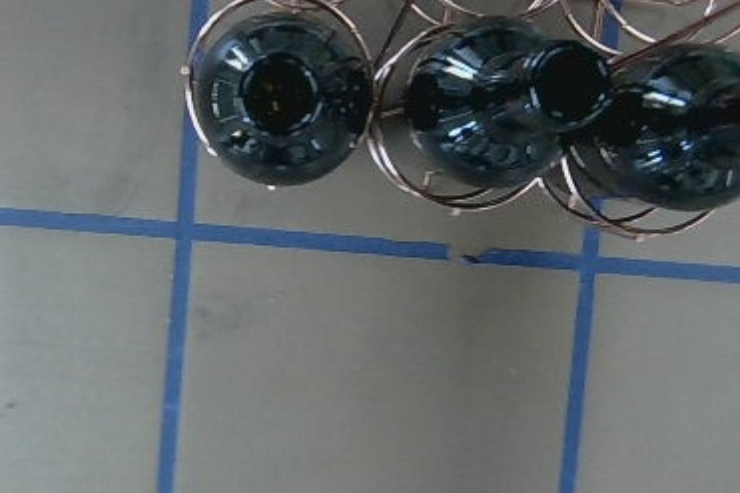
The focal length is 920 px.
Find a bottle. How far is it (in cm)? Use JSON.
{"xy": [499, 90], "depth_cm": 33.3}
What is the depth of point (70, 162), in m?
0.526
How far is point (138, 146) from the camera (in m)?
0.527
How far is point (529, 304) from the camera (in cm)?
54.2
